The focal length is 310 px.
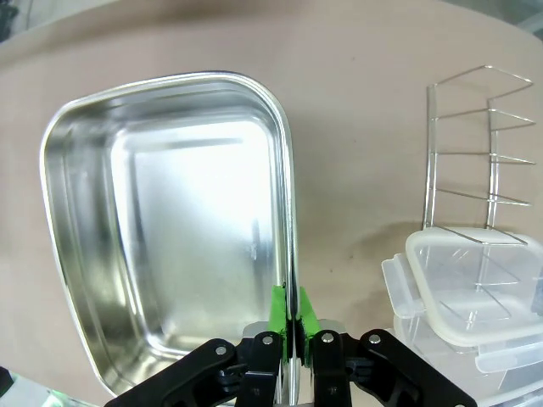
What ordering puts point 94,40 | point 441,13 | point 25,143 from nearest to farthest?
point 441,13 → point 94,40 → point 25,143

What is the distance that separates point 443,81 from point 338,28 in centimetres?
13.0

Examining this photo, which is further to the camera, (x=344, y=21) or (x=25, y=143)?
(x=25, y=143)

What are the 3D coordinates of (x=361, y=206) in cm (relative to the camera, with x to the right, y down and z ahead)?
(9.3, -0.6, 30.9)

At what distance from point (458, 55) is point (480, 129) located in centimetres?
8.9

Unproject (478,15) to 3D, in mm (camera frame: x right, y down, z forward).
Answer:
(257, -244, 262)

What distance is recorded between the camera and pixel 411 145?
296 mm

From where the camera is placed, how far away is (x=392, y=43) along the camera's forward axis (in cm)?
27.9

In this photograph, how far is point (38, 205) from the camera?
32.8 cm

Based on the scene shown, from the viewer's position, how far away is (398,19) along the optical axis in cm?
27.3

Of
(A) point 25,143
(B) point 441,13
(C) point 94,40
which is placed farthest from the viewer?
(A) point 25,143

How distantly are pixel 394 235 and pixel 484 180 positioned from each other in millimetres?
131

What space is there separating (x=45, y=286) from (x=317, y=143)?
1.356 feet

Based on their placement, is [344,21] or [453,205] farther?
[453,205]

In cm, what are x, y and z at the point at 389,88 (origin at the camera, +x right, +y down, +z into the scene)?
(12.3, -12.9, 28.7)

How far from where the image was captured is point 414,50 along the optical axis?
0.912 ft

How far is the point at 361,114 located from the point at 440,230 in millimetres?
149

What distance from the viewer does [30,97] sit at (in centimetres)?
30.4

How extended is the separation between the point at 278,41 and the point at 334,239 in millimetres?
217

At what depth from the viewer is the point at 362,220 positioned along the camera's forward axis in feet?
1.020

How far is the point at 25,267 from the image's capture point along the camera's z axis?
0.345 metres

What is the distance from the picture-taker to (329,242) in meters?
0.317
